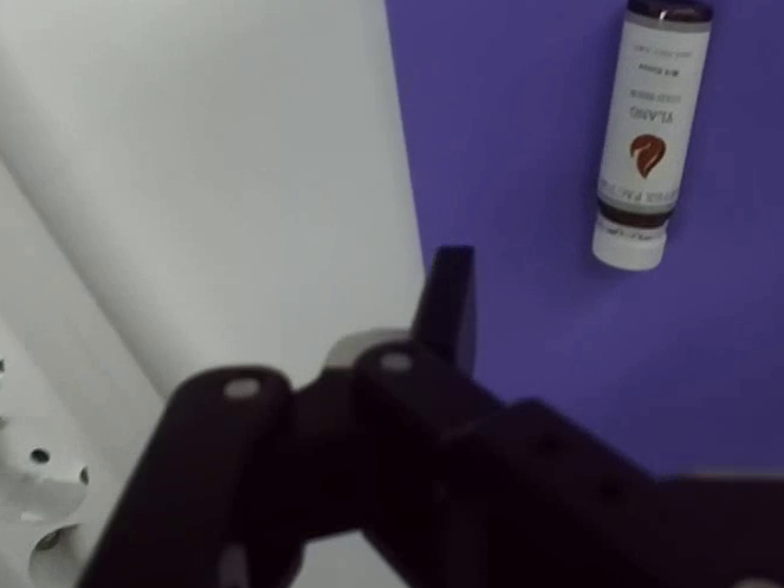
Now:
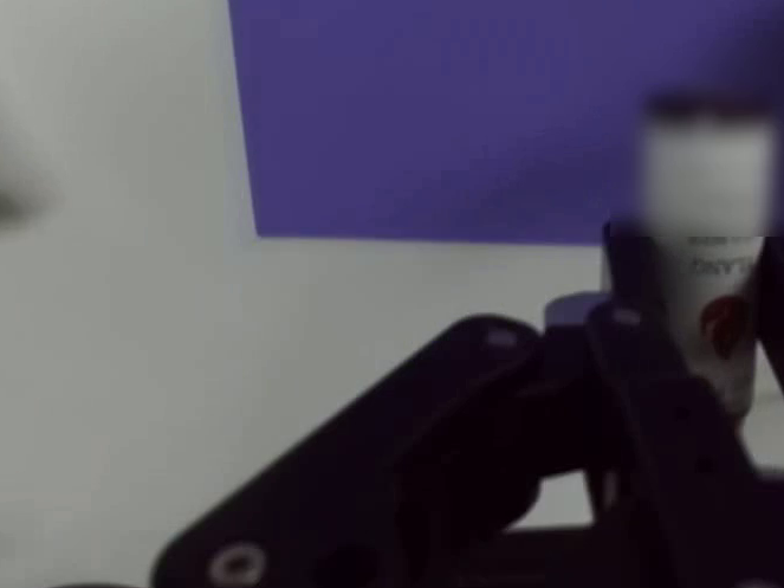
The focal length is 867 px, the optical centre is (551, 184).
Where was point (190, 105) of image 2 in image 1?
hidden
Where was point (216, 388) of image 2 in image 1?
out of view
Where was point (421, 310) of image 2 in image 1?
hidden
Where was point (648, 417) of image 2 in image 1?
on the gripper
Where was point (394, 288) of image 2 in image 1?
hidden
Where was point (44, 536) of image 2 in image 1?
out of view
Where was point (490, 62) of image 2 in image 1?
[656, 350]
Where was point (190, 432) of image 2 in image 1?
out of view
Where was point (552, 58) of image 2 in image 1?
[710, 340]
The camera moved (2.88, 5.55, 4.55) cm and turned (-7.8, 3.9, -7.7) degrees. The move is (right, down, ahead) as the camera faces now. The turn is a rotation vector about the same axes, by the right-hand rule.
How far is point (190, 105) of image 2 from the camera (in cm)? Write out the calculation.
Same point in image 1: hidden, so can't triangulate
Estimated depth: about 26.0 cm
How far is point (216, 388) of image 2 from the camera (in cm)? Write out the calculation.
Same point in image 1: out of view, so can't triangulate
Estimated depth: about 31.6 cm
